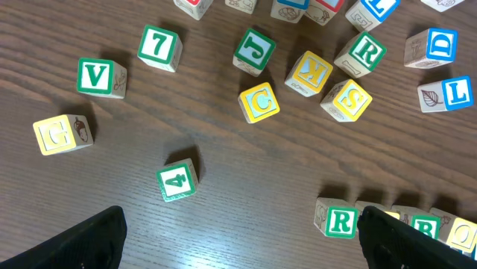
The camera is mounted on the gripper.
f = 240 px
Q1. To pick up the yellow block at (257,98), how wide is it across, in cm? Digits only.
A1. 3

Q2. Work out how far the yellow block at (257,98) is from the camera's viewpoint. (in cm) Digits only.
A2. 22

